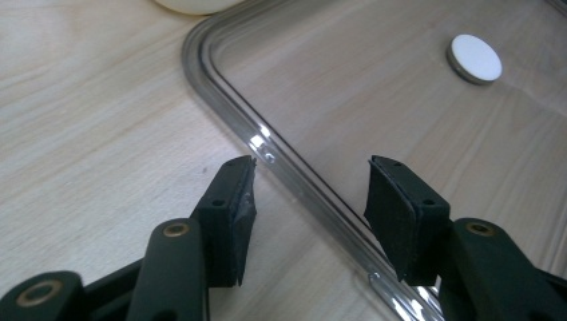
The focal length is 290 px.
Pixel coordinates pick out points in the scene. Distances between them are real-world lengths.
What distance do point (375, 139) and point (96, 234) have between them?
120 mm

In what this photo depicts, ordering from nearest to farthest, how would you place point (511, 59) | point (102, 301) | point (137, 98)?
point (102, 301) → point (137, 98) → point (511, 59)

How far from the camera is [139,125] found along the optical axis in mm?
113

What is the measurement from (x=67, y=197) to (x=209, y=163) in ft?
0.159

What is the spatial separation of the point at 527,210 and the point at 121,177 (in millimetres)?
191

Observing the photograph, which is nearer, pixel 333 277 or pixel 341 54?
pixel 333 277

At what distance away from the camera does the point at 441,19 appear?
19.6cm

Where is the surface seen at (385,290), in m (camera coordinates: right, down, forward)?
(0.040, 0.051, 0.113)

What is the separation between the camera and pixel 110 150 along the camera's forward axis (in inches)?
4.21

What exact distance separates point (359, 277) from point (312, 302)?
0.070ft

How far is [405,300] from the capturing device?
0.113 metres

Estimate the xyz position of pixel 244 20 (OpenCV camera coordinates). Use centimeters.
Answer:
(-2.0, -7.2, 14.8)

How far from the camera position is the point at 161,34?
13.2cm

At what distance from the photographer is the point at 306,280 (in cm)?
10.7

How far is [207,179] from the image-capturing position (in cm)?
11.2

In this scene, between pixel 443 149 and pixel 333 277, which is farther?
pixel 443 149

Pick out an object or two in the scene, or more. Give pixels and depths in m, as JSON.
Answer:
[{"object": "knob", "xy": [474, 59], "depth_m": 0.177}]

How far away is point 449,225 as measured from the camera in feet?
0.221
